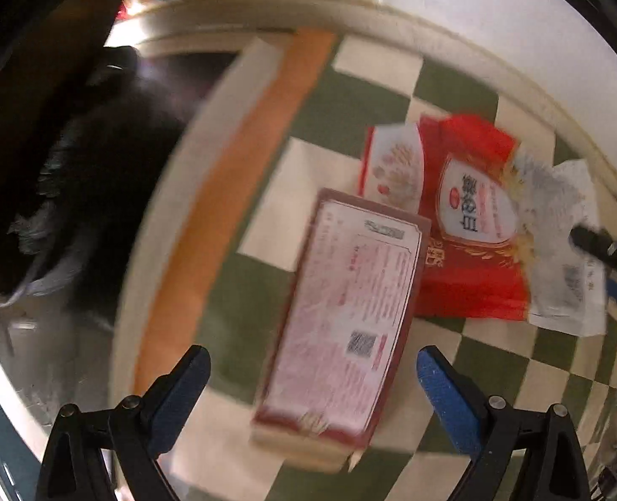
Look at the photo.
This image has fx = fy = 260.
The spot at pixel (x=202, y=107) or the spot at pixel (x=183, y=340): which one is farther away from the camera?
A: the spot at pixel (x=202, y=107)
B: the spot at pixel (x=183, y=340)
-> A: the spot at pixel (x=202, y=107)
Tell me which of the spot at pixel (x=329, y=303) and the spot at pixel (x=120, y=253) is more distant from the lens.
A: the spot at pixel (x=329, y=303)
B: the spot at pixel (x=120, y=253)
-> B: the spot at pixel (x=120, y=253)
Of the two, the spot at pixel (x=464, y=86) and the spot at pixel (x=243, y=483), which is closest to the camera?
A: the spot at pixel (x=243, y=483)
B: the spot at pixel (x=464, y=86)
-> A: the spot at pixel (x=243, y=483)
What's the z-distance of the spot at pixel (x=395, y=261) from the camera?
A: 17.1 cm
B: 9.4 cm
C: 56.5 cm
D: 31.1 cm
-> B: 9.4 cm
